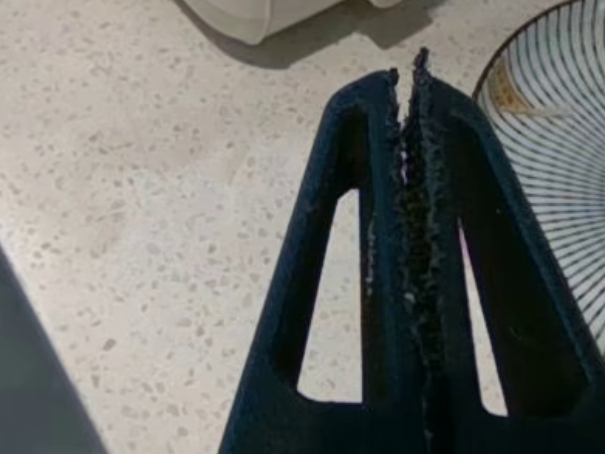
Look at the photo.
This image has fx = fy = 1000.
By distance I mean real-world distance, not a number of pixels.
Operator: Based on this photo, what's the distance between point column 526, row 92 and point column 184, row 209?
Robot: 0.145 m
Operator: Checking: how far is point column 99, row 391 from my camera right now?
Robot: 0.345 m
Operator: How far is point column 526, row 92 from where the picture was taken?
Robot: 0.400 m
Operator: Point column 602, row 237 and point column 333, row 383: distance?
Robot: 0.117 m
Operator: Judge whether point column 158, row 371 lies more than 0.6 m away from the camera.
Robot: Nope
